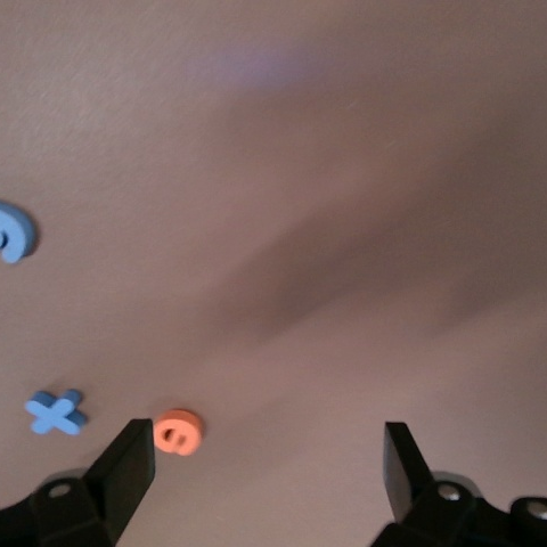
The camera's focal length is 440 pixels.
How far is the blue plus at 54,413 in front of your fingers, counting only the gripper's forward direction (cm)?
About 6.5 cm.
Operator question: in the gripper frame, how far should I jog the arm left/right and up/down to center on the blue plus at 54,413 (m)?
Aligning the claw with the blue plus at 54,413 in gripper coordinates takes 0.118 m left and 0.020 m down.
